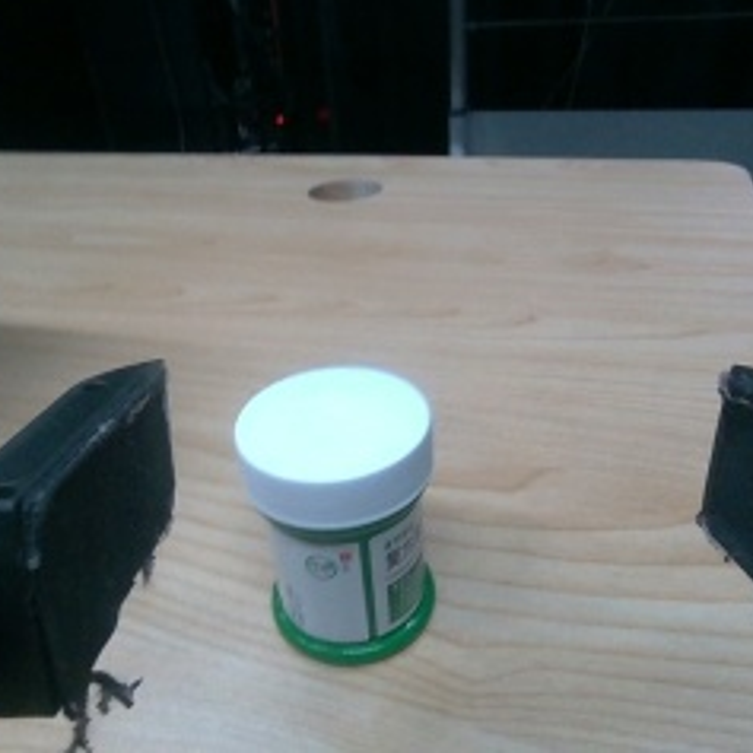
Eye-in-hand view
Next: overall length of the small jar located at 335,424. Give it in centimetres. 6.5
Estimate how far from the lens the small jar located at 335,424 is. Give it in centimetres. 14.4
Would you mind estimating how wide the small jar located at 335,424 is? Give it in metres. 0.032
